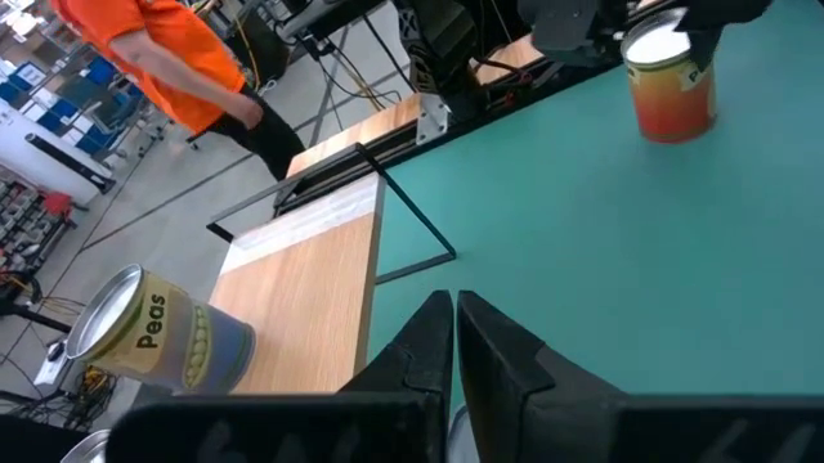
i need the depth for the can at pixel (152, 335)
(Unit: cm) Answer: 27 cm
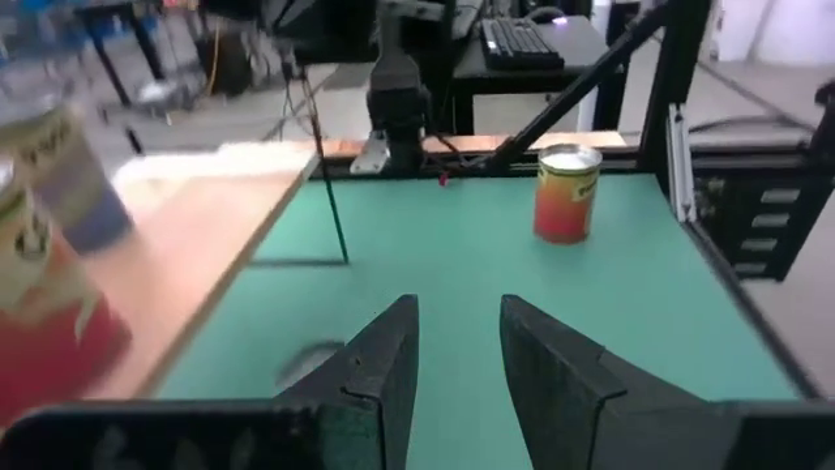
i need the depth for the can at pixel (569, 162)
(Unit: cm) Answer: 46 cm
